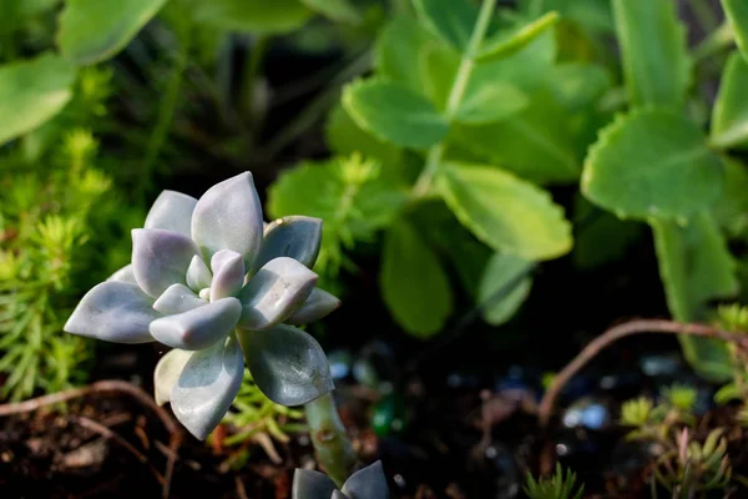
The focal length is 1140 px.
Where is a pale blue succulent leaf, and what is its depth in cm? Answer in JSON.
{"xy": [208, 387], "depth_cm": 27.8}
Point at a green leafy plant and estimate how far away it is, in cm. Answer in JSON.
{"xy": [678, 443], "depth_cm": 33.7}
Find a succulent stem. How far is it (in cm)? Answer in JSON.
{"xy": [330, 438], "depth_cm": 31.0}
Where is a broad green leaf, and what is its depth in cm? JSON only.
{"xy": [696, 283], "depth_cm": 42.7}
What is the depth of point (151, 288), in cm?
28.6
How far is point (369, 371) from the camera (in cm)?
44.9
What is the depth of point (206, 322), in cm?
26.7
